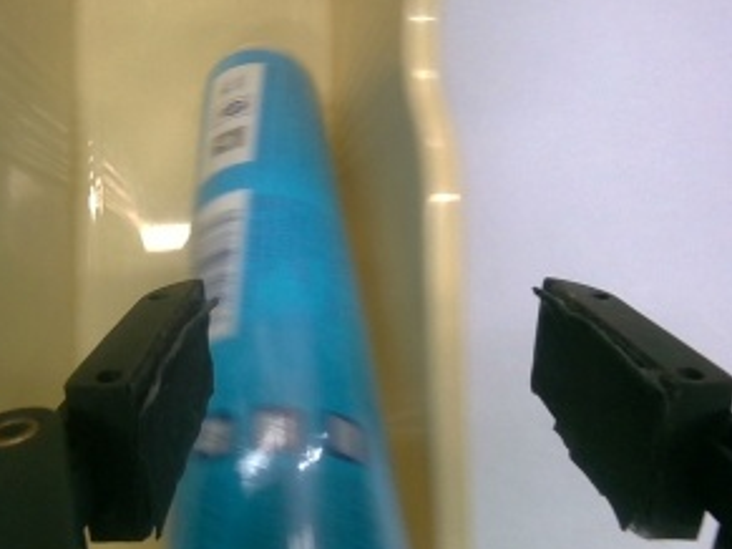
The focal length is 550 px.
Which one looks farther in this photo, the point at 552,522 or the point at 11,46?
the point at 552,522

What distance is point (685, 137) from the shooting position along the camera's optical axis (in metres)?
0.354

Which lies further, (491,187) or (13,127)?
(491,187)

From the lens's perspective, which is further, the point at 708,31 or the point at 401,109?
the point at 708,31

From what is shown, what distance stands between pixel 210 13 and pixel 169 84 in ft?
0.146

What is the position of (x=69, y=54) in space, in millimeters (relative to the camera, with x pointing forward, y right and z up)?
(270, -153, 114)

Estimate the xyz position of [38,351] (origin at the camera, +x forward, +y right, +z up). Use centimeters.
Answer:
(23.3, -14.7, -3.5)

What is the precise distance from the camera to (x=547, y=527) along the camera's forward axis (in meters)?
0.331

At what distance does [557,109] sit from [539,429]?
190 mm

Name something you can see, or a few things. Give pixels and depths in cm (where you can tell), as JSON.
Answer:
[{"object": "white table", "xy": [655, 142], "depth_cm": 35.0}, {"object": "blue cylindrical can", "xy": [282, 331]}]

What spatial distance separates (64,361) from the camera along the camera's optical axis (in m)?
0.257

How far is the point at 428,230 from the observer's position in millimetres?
164

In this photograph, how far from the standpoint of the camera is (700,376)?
0.075 metres

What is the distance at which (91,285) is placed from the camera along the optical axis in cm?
27.6

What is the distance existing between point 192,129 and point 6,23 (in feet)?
0.318

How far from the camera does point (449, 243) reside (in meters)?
0.163

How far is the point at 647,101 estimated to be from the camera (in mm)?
349

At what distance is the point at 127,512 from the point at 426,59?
0.499ft
